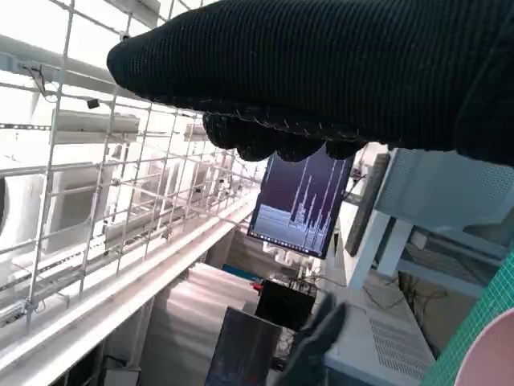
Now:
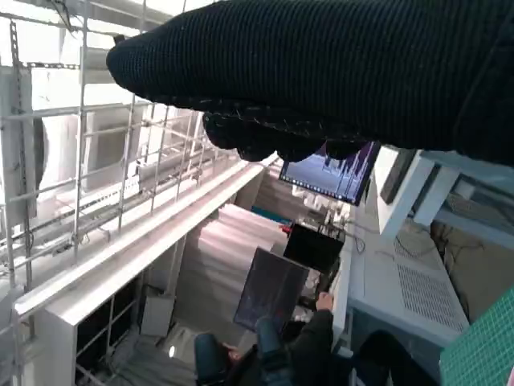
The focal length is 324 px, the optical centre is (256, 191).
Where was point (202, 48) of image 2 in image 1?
on the gripper
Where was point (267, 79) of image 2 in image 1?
on the gripper
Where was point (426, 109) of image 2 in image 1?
on the gripper
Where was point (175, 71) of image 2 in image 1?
on the gripper
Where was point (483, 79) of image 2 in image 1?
on the gripper
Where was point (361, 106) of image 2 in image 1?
on the gripper
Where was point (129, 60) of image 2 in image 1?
on the gripper
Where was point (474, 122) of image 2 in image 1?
on the gripper
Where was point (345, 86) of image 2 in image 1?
on the gripper
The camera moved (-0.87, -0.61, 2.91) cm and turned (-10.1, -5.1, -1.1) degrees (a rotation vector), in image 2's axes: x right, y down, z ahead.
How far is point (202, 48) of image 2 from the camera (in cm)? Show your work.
Match in image 1: it moves with the camera, so can't triangulate
Depth by eye ≈ 6.6 cm
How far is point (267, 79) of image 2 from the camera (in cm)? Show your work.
Match in image 1: it moves with the camera, so can't triangulate
Depth by eye ≈ 6.2 cm
